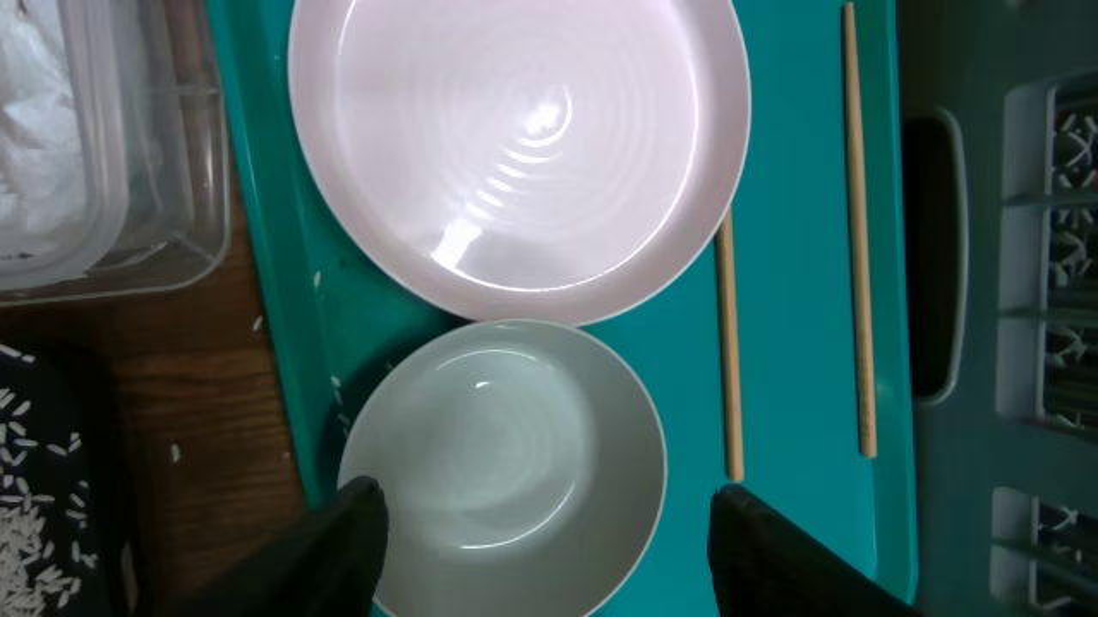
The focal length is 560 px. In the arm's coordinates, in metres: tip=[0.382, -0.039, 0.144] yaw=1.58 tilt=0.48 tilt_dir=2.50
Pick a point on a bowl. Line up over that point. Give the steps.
Bowl: pixel (505, 439)
Going straight down, the gripper lands at: (445, 365)
Error right in the picture ≈ 0.026 m
Error up in the picture ≈ -0.034 m
Picture right, in the arm's axes = (cos(yaw), sin(yaw)) = (cos(1.58), sin(1.58)) = (-0.009, 1.000)
Picture up, in the arm's axes = (-sin(yaw), cos(yaw)) = (-1.000, -0.009)
Move = error right · picture right + error up · picture up = 0.026 · (-0.009, 1.000) + (-0.034) · (-1.000, -0.009) = (0.034, 0.026) m
New position = tip + move = (0.382, -0.039) + (0.034, 0.026) = (0.416, -0.013) m
Distance to move = √(0.034² + 0.026²) = 0.043 m
Lined up before the move (within 0.02 m)? 0.043 ≥ 0.02, so no
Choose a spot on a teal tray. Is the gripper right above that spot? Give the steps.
Teal tray: pixel (352, 323)
Going straight down, the gripper lands at: (445, 365)
Error right in the picture ≈ -0.037 m
Error up in the picture ≈ 0.017 m
Picture right, in the arm's axes = (cos(yaw), sin(yaw)) = (cos(1.58), sin(1.58)) = (-0.009, 1.000)
Picture up, in the arm's axes = (-sin(yaw), cos(yaw)) = (-1.000, -0.009)
Move = error right · picture right + error up · picture up = -0.037 · (-0.009, 1.000) + 0.017 · (-1.000, -0.009) = (-0.017, -0.037) m
New position = tip + move = (0.382, -0.039) + (-0.017, -0.037) = (0.365, -0.076) m
Distance to move = √((-0.017)² + (-0.037)²) = 0.041 m
Lined up (within 0.02 m)? 0.041 ≥ 0.02, so no
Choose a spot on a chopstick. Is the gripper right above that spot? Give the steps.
Chopstick: pixel (855, 146)
Going straight down, the gripper lands at: (445, 365)
Error right in the picture ≈ 0.211 m
Error up in the picture ≈ 0.104 m
Picture right, in the arm's axes = (cos(yaw), sin(yaw)) = (cos(1.58), sin(1.58)) = (-0.009, 1.000)
Picture up, in the arm's axes = (-sin(yaw), cos(yaw)) = (-1.000, -0.009)
Move = error right · picture right + error up · picture up = 0.211 · (-0.009, 1.000) + 0.104 · (-1.000, -0.009) = (-0.106, 0.210) m
New position = tip + move = (0.382, -0.039) + (-0.106, 0.210) = (0.276, 0.171) m
Distance to move = √((-0.106)² + 0.210²) = 0.235 m
Lined up (within 0.02 m)? 0.235 ≥ 0.02, so no
